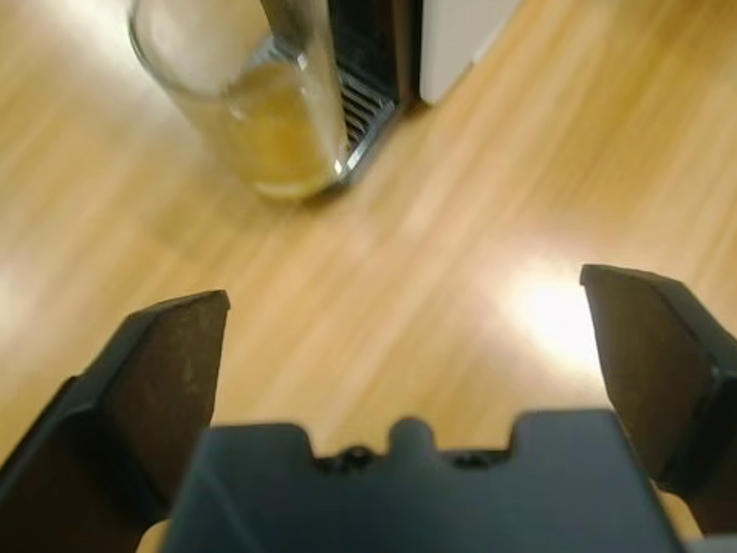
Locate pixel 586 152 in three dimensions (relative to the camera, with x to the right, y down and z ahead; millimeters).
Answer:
(128, -73, 273)

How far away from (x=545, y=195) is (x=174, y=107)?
22.6 cm

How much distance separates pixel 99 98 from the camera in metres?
0.30

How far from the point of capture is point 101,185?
283 mm

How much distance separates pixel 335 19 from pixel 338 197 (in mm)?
86

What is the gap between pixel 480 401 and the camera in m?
0.24

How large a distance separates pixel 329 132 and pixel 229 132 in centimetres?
4.6

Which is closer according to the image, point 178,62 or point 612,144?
point 178,62

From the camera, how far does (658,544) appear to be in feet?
0.13

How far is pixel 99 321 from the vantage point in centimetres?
26.0

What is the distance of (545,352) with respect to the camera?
0.24 m

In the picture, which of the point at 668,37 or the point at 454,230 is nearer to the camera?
the point at 454,230

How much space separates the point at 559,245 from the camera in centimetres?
25.7

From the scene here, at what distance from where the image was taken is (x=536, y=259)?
0.840ft

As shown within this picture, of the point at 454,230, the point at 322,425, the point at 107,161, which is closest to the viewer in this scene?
the point at 322,425

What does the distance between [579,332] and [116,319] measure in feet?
0.83

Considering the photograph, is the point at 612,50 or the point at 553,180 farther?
the point at 612,50

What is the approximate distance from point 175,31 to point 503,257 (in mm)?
185

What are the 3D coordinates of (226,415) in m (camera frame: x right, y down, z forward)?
(-0.075, 0.074, 0.243)

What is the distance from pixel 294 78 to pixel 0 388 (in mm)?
229

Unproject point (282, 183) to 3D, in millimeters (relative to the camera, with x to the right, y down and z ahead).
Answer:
(-43, -46, 239)

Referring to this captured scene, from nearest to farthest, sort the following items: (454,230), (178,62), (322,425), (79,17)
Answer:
(178,62) < (322,425) < (454,230) < (79,17)

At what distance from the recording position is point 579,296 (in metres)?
0.25
